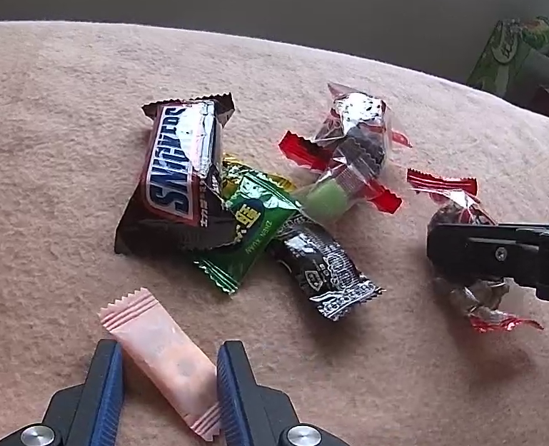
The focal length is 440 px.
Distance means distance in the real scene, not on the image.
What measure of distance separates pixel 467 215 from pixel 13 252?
0.599 feet

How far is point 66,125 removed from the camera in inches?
6.87

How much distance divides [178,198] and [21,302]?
0.062 m

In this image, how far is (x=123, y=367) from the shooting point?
116mm

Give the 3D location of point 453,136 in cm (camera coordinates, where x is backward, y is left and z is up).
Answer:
(-28.6, -12.8, 5.9)

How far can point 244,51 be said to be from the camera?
0.269 m

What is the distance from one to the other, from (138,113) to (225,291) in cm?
10.1

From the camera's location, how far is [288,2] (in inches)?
27.38

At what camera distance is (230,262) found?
0.495 feet

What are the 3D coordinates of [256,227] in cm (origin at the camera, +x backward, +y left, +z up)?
(-15.6, 0.6, -0.2)

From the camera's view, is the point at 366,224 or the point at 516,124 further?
the point at 516,124

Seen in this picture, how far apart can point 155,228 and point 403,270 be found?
104mm

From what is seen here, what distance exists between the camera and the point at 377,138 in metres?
0.185

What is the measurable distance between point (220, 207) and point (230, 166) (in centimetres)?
3.9

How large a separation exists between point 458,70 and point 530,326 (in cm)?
88.7

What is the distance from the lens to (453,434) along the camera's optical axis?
0.135m

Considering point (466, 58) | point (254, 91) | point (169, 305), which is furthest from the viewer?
point (466, 58)

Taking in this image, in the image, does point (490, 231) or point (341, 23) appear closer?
point (490, 231)

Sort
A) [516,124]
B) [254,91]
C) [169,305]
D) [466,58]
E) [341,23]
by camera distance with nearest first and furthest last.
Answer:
[169,305]
[254,91]
[516,124]
[341,23]
[466,58]

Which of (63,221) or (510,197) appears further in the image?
(510,197)

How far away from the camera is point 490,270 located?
0.511ft

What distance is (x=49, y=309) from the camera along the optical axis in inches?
4.70

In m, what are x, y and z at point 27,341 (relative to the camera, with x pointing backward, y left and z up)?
(-0.110, 0.071, -0.035)
